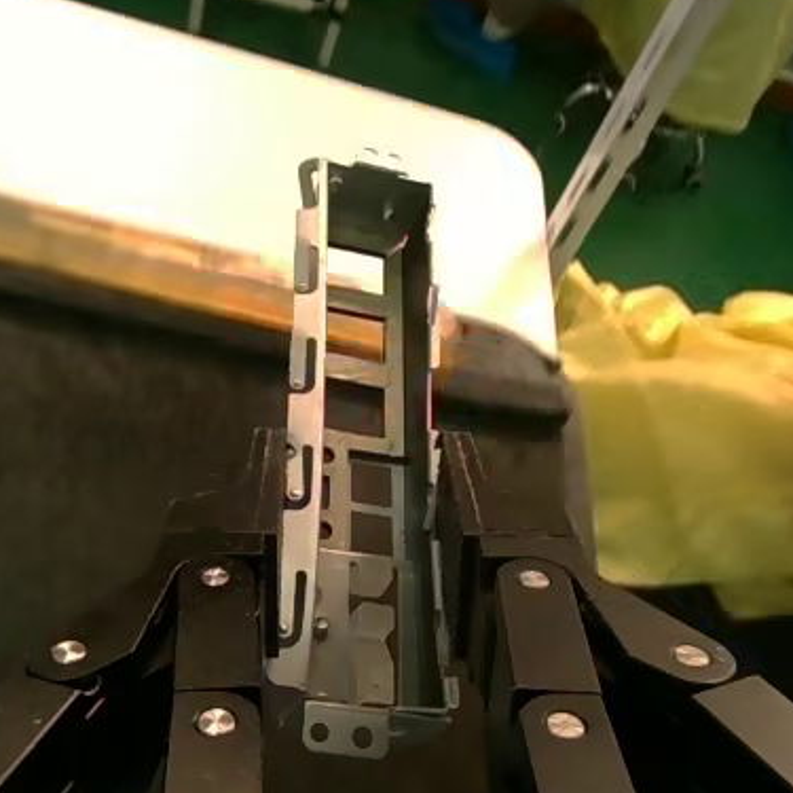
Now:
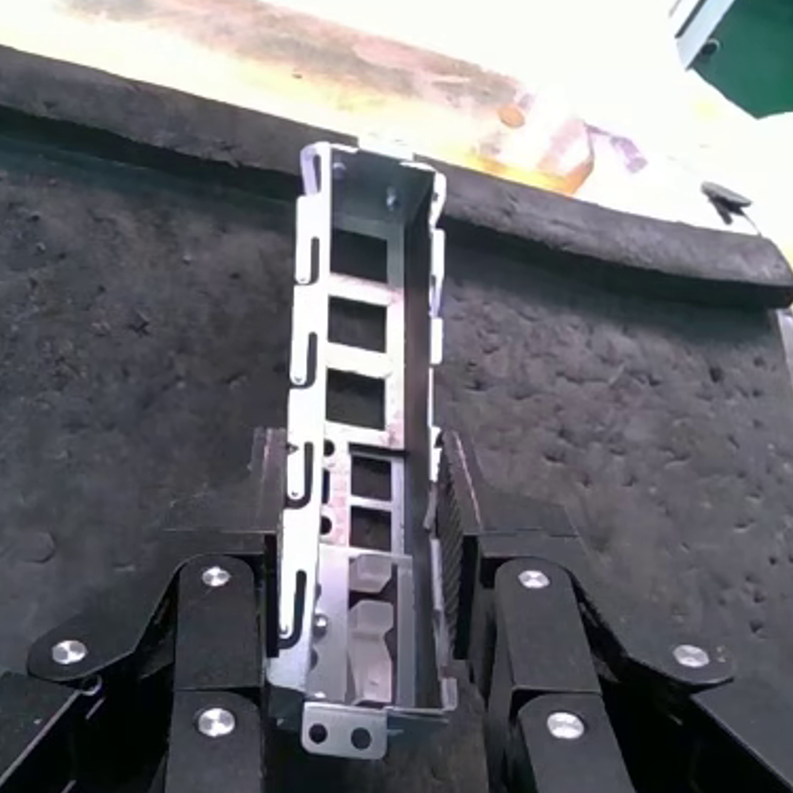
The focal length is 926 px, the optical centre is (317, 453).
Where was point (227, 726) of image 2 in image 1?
on the gripper
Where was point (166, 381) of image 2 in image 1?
[230, 457]
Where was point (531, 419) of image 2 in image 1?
hidden
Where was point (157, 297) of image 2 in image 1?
[227, 418]
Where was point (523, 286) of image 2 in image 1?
hidden
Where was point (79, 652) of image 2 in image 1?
on the gripper
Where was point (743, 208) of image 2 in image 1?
[559, 366]
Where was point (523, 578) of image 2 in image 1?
on the gripper
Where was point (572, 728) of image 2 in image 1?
on the gripper
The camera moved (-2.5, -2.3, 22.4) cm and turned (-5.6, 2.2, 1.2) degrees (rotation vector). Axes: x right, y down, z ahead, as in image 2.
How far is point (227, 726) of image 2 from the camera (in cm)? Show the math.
Same point in image 1: it moves with the camera, so can't triangulate
Estimated depth ≈ 9.1 cm
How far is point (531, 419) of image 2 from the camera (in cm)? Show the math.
Same point in image 1: hidden, so can't triangulate
Estimated depth ≈ 21.9 cm
